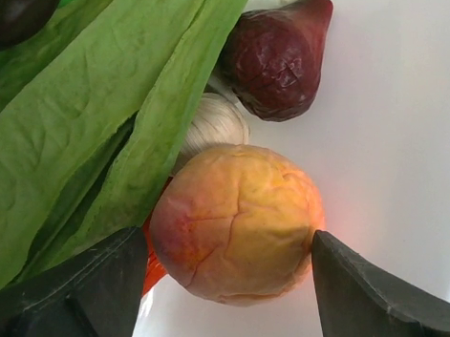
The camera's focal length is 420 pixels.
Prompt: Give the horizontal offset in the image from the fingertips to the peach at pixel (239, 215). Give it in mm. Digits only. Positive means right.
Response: 4

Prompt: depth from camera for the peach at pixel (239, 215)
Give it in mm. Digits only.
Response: 140

